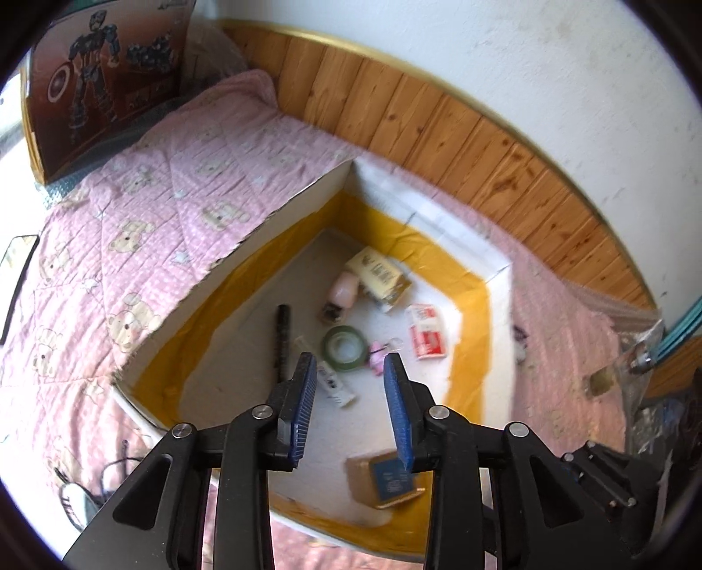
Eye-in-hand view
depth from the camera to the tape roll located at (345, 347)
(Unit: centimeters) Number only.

27.4

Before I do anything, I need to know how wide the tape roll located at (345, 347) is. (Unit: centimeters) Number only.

4.7

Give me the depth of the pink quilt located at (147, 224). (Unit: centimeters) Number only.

27.5

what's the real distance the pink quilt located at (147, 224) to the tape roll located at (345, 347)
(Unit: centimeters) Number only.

29.5

